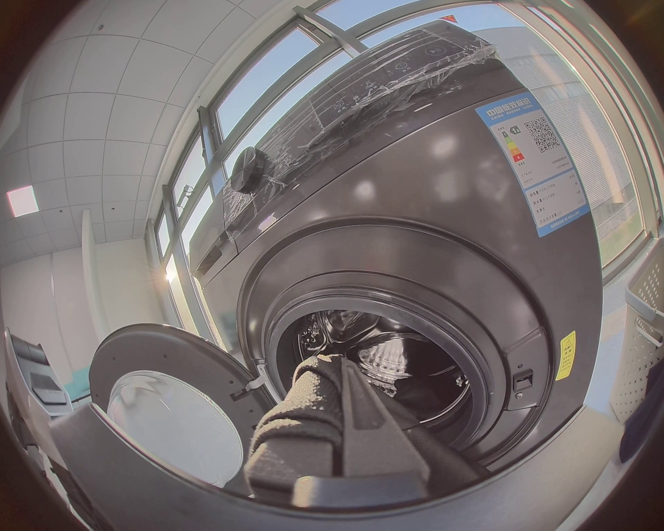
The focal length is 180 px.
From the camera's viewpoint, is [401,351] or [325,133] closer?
[325,133]

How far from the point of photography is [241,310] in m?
0.279

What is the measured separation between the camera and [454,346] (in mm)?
132

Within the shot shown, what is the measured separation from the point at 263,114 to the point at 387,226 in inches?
65.08

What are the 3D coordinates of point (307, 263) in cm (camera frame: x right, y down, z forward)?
(-2.7, -0.2, 19.9)

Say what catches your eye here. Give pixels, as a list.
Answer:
- cloth [297, 415]

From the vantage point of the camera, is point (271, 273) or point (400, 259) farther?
point (271, 273)

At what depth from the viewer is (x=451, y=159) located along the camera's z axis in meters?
0.107

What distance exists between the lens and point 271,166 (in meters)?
0.178

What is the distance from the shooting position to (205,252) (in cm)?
28.0

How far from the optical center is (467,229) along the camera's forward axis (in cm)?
11.4

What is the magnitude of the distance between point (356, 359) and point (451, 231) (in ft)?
1.803

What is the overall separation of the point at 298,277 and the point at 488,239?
0.191 meters

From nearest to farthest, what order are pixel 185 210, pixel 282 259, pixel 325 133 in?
pixel 325 133 < pixel 282 259 < pixel 185 210

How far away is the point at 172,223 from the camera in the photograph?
2137mm

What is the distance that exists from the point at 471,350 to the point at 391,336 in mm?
353

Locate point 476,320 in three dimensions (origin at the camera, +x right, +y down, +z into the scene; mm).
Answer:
(126, 49, 126)

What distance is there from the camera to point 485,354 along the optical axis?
0.122 m
